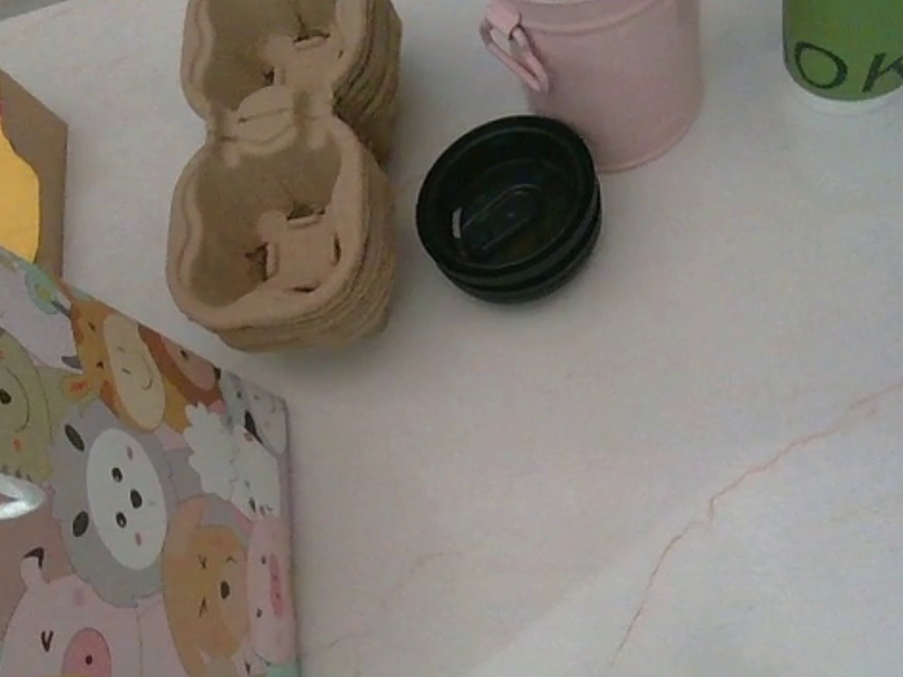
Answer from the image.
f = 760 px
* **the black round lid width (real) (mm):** 88
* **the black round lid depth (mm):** 380
